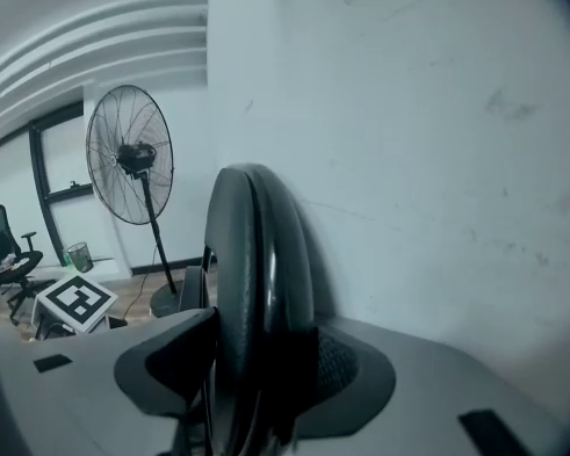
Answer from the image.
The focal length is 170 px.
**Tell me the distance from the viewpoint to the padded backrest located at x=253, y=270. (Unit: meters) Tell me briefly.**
The range from the camera to the padded backrest located at x=253, y=270 is 0.084m.

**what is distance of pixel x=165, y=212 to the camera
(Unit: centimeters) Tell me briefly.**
Pixel x=165, y=212 appears at a camera distance of 123.3cm.

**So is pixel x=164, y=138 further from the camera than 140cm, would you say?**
no

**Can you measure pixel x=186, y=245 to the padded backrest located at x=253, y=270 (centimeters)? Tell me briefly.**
The direct distance between pixel x=186, y=245 and the padded backrest located at x=253, y=270 works out to 157.4cm.

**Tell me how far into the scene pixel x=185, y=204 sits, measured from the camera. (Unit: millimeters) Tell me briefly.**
Along the camera's viewing axis, pixel x=185, y=204 is 1282mm out.

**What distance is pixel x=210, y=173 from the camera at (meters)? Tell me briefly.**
Pixel x=210, y=173 lies at roughly 1.289m from the camera.

